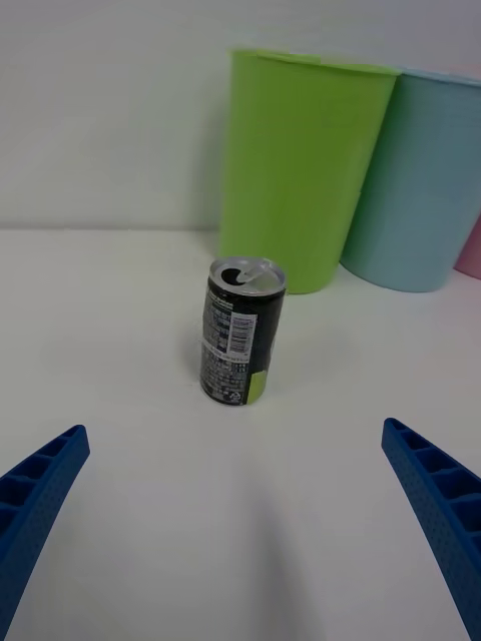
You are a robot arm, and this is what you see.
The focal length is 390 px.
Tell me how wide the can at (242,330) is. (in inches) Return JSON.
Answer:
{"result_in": 2.0}
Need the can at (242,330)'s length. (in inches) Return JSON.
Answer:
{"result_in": 4.3}
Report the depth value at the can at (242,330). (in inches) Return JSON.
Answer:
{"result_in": 10.1}
